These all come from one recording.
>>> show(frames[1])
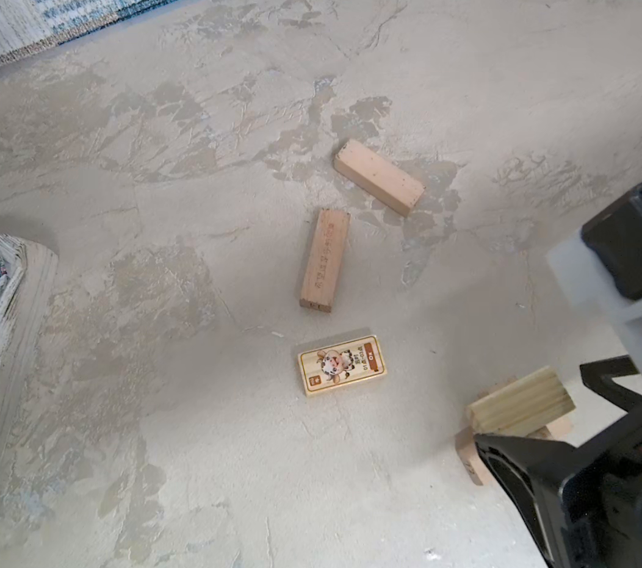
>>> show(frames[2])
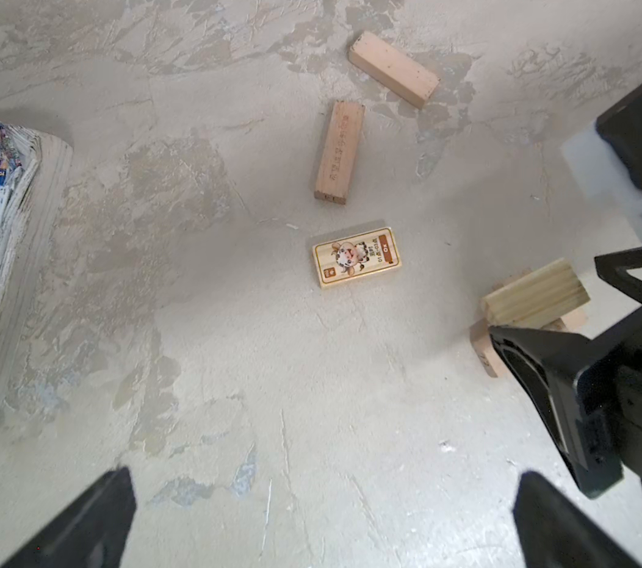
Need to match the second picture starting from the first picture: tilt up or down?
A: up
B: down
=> B
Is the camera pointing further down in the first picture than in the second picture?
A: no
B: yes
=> A
